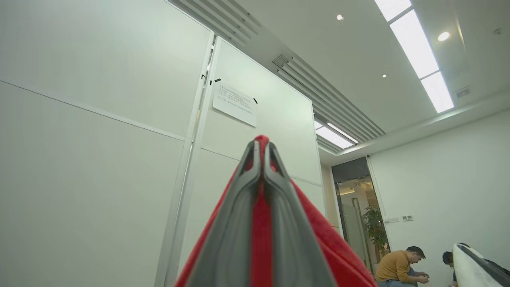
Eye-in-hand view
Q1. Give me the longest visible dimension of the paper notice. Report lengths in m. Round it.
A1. close to 0.29 m

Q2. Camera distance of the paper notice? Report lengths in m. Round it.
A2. Depth: 1.14 m.

